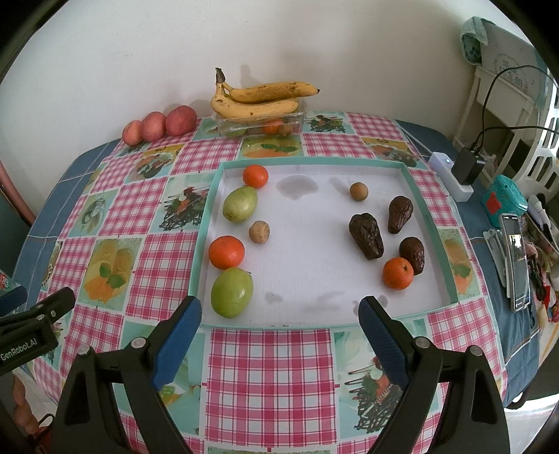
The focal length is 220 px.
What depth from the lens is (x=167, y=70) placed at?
0.36 metres

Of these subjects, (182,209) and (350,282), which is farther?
(182,209)

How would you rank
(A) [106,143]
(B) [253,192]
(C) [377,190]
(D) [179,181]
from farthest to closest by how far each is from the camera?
(A) [106,143], (D) [179,181], (C) [377,190], (B) [253,192]

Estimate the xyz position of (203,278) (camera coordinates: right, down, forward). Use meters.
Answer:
(-0.084, 0.043, 0.228)

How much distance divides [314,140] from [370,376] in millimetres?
390

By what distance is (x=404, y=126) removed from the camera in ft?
1.45

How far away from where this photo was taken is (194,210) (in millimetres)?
298

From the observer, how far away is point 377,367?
17.2cm

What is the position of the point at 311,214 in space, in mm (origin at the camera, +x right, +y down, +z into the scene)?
(43, -33, 276)

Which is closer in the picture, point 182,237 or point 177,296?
point 177,296

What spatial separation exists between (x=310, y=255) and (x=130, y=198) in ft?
1.10

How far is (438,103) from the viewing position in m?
0.39

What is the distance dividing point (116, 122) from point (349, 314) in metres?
0.78

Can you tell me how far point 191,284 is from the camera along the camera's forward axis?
206mm

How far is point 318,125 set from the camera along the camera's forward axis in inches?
16.77

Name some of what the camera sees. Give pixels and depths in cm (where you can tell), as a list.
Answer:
- power strip (451, 176): 29.5 cm
- phone (516, 262)

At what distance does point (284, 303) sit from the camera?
218 millimetres

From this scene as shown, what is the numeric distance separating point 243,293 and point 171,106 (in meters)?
0.56
